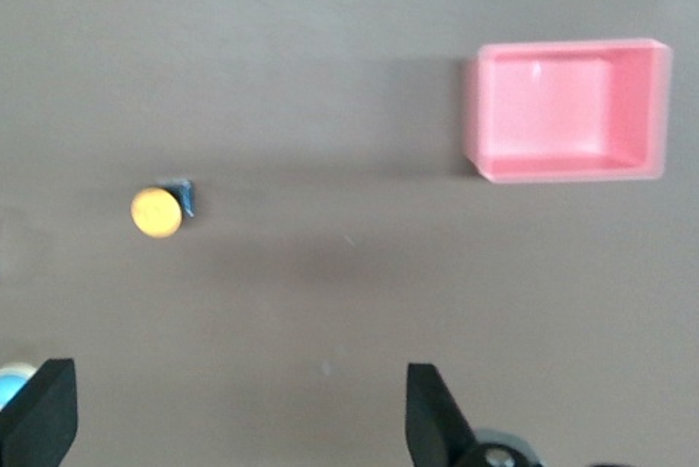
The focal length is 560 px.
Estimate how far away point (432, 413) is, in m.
0.122
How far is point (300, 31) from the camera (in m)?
0.516
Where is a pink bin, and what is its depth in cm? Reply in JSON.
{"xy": [560, 111], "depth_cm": 52.4}
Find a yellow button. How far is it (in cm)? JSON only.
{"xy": [156, 213], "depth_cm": 47.2}
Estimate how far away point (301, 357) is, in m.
0.565
